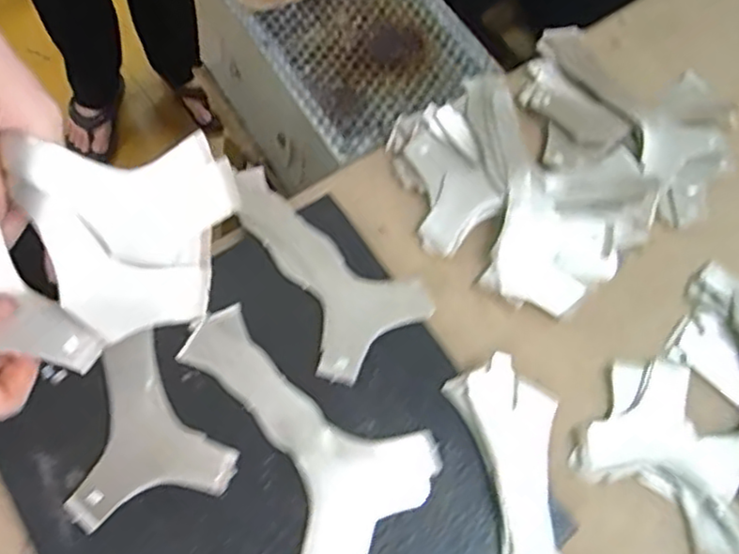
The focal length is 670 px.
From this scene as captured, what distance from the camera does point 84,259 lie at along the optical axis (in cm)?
32.9

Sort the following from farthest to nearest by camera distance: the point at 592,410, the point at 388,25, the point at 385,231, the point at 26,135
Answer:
the point at 388,25 > the point at 385,231 > the point at 592,410 > the point at 26,135

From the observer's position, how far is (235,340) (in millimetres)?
470

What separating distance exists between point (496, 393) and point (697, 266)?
218 mm

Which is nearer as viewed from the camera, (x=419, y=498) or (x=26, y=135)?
(x=26, y=135)

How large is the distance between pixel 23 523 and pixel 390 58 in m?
0.51

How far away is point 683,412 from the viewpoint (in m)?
0.50

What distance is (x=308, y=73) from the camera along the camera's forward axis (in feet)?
2.06

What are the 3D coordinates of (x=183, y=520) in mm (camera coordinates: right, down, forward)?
(-118, 155, 418)

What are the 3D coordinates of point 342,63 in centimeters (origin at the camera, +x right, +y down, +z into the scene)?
(-2.7, -20.7, 64.8)

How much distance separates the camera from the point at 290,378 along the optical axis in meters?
0.46

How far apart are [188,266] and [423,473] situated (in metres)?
0.21

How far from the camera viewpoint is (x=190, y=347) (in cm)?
46.6

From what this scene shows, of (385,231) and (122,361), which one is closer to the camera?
(122,361)

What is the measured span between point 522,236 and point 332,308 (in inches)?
6.49

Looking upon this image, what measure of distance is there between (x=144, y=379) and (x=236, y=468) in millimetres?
87

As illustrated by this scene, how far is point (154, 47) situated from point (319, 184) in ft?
2.90

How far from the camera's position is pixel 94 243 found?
1.092 ft

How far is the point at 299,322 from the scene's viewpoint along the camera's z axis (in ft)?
1.58

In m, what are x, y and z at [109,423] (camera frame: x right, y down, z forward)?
(-0.174, 0.098, 0.437)

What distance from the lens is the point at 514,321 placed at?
0.53m

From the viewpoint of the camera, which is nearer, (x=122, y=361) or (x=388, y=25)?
(x=122, y=361)

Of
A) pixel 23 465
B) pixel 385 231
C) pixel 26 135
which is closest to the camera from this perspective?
pixel 26 135
